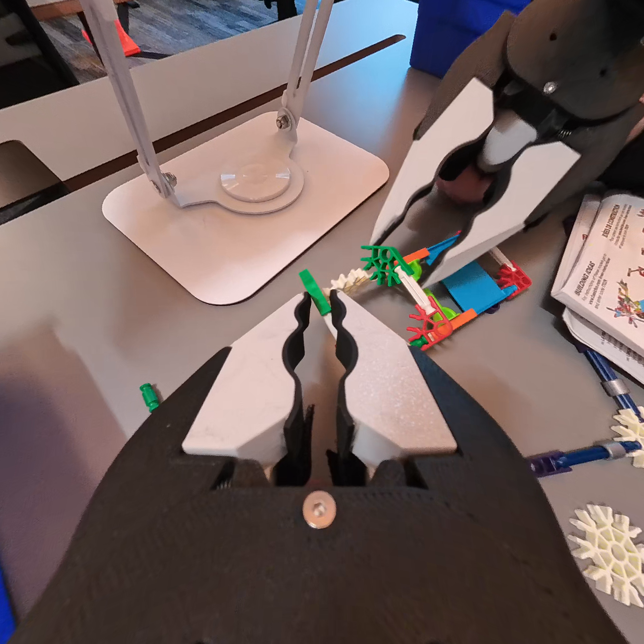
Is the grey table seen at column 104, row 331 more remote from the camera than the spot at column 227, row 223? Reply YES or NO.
NO
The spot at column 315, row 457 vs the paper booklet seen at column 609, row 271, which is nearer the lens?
the spot at column 315, row 457
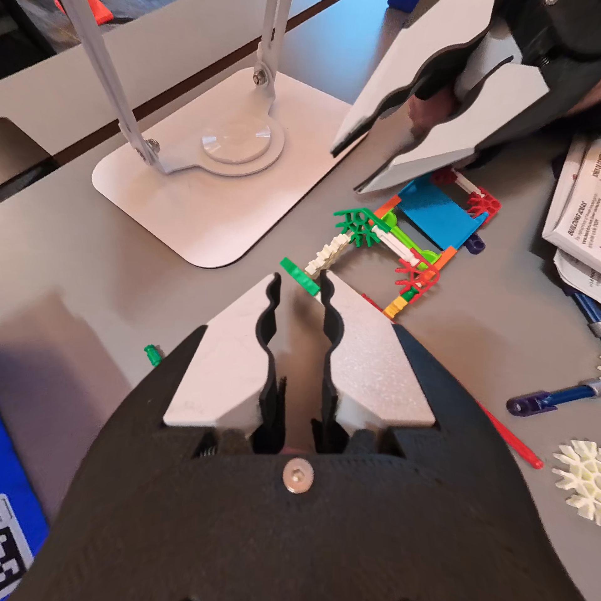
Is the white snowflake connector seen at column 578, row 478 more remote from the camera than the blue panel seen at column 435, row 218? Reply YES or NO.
NO
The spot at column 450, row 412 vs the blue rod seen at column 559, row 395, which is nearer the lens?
the spot at column 450, row 412
